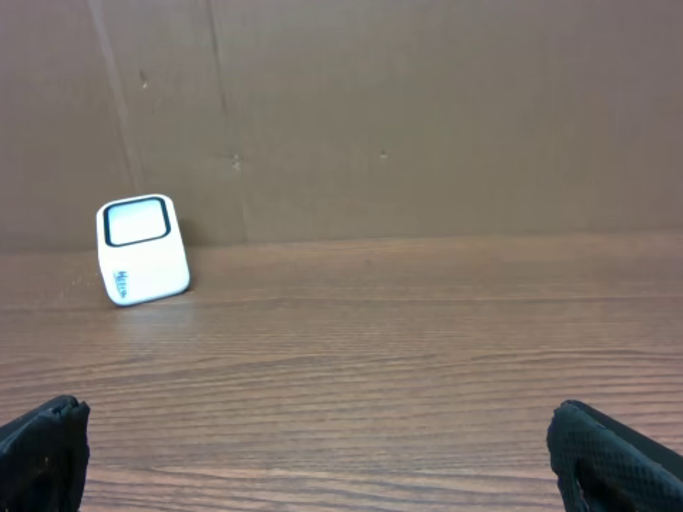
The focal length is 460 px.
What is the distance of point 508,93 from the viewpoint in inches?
21.59

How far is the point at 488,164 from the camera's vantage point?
1.924 ft

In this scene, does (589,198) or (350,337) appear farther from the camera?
(589,198)

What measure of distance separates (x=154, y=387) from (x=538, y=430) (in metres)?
0.303

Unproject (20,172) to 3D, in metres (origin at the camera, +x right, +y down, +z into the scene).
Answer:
(-0.456, -0.118, 0.638)

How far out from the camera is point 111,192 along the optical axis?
640mm

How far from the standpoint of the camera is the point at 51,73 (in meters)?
0.573

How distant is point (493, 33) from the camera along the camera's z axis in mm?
521

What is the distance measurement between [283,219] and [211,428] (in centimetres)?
34.8

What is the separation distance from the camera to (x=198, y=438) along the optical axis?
334mm

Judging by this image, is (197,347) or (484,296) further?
(484,296)

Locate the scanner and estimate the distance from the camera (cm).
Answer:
(143, 249), 50.2 cm

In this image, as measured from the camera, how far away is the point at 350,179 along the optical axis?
608mm

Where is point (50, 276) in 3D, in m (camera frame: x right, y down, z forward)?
(-0.385, 0.027, 0.597)

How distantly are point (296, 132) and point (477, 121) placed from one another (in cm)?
22.4

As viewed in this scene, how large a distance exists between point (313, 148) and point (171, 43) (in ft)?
0.694

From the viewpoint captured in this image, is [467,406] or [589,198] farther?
[589,198]

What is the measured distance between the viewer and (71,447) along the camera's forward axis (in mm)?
88

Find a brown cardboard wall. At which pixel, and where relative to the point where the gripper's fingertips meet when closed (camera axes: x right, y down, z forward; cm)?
(450, 115), offset (13.5, -20.5, 46.9)
